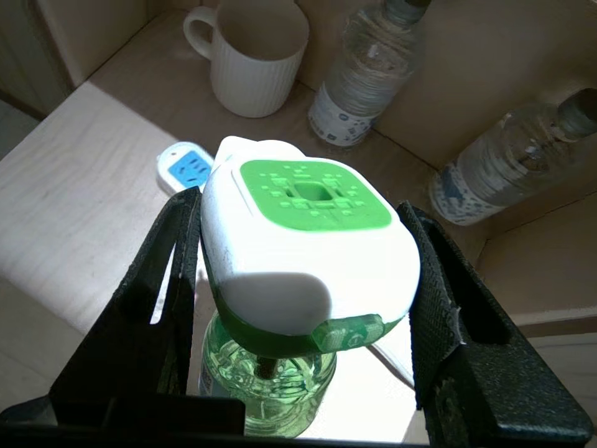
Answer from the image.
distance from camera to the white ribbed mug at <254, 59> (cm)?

It's roughly 37.2cm from the lens.

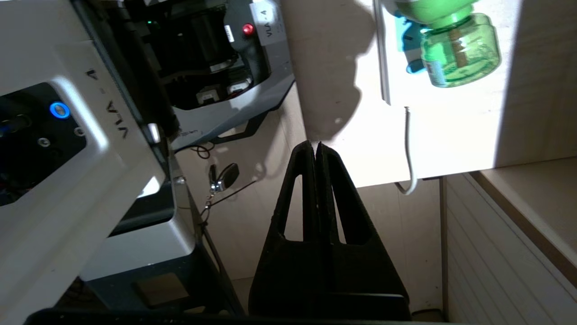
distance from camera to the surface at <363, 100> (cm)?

It's roughly 31.1cm from the lens.

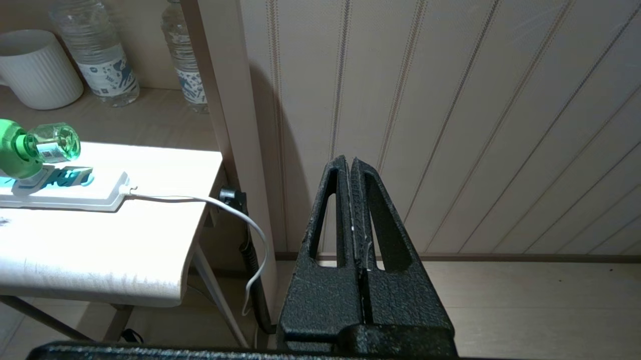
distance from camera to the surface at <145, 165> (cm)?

It's roughly 45.2cm from the lens.

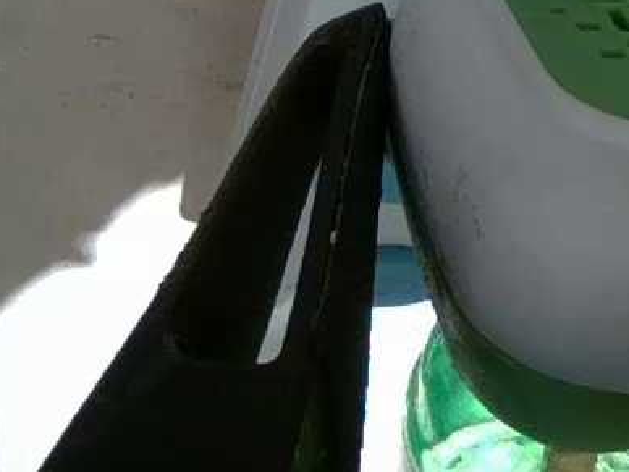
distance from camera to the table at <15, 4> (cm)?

It's roughly 21.2cm from the lens.

